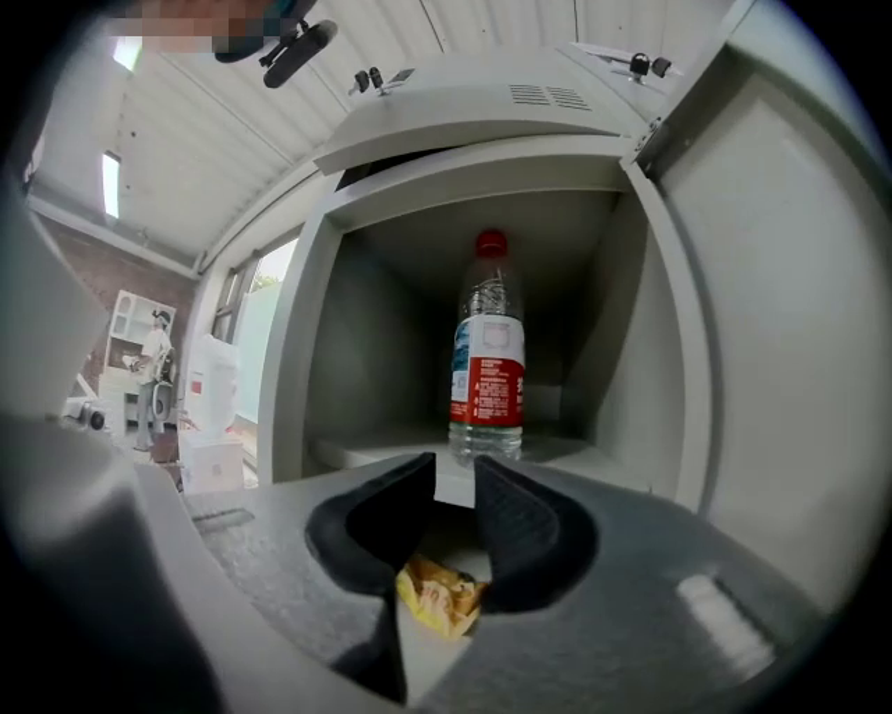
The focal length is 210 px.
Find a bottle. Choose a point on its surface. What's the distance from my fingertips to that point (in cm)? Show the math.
Where the fingertips would meet: at (434, 452), depth ~ 10.7 cm
Bottle: at (488, 356), depth ~ 16.5 cm
Ahead = object depth - fingertip depth = 16.5 - 10.7 = 5.8 cm
Right of the fingertips ~ 3.9 cm
Down from the fingertips ~ -5.0 cm
Straight-line distance = sqrt(ahead**2 + right**2 + down**2) = sqrt(5.8**2 + 3.9**2 + (-5.0)**2) = 8.6 cm
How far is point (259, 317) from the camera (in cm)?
145.8
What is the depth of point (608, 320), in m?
0.198
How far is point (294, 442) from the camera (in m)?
0.142
